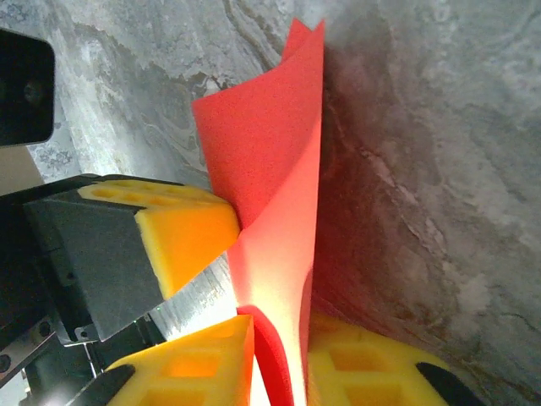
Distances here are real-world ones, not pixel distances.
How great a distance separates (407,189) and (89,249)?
0.351 ft

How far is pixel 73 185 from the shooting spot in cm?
14.2

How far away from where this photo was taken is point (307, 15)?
0.259 feet

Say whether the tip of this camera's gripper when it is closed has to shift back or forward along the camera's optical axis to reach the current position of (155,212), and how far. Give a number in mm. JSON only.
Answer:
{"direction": "forward", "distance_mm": 19}

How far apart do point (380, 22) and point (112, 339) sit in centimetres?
47.3

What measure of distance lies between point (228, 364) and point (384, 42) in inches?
2.80

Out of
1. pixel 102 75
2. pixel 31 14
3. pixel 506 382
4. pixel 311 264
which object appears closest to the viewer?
pixel 506 382

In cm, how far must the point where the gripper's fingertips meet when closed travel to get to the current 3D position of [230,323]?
1.6

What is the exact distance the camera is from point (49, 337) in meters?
0.136

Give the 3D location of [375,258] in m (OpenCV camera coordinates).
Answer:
(0.027, 0.014, 0.085)

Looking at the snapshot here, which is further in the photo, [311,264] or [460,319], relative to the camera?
[311,264]

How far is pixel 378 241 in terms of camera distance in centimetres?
8.3

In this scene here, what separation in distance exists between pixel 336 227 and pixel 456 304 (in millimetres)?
35

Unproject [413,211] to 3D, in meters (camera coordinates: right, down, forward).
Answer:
(0.031, 0.002, 0.072)

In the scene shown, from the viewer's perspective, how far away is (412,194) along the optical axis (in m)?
0.071

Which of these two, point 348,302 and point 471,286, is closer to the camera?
point 471,286

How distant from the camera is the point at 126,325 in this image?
125 mm

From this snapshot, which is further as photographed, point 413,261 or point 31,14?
point 31,14

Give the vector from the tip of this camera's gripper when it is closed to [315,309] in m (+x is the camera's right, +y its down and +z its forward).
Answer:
(0.014, 0.001, 0.021)

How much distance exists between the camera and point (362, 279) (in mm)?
91

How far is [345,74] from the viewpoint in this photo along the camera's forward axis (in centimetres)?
7.5

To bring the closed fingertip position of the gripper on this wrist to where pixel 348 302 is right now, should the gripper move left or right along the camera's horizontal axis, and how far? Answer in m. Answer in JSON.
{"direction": "right", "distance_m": 0.022}

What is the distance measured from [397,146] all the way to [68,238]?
4.45 inches

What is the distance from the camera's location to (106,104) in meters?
0.277

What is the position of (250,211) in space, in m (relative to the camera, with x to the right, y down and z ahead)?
(-0.008, 0.003, 0.123)

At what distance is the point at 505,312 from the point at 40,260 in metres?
0.149

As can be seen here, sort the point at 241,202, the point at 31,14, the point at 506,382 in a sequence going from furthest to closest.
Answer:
the point at 31,14 > the point at 241,202 > the point at 506,382
